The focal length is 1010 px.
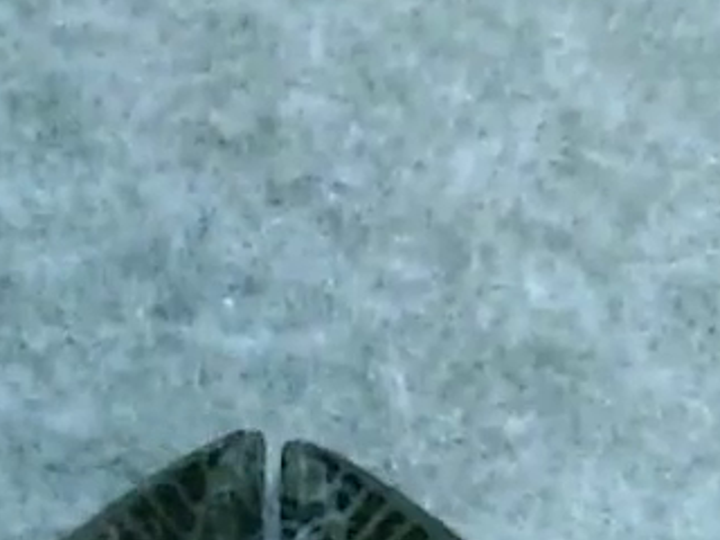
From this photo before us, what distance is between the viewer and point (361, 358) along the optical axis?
13.9cm

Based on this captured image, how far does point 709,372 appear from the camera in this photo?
14.1 centimetres

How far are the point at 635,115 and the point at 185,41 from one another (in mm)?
65

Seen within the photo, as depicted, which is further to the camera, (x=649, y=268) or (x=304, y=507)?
(x=649, y=268)

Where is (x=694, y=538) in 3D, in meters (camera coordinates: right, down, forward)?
(0.045, 0.036, 0.138)

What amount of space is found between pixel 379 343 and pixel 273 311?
0.015 metres

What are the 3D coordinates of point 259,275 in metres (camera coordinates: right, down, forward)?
(-0.014, 0.001, 0.140)

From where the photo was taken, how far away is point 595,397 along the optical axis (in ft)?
0.459

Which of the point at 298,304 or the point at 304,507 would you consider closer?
the point at 304,507

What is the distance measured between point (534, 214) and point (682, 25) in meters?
0.036

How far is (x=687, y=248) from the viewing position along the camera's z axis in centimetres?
14.3

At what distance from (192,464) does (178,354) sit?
27mm

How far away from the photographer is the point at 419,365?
0.139 meters

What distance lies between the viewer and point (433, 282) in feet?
0.462

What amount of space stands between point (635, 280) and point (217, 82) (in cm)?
6.5

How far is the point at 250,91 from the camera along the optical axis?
143mm

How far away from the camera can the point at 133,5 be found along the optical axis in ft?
0.474

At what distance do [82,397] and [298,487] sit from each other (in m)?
0.040

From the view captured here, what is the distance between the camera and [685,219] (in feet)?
0.472

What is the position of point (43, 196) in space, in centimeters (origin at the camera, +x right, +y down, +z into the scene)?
(-4.4, -1.0, 14.0)

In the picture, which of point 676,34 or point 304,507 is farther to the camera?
point 676,34
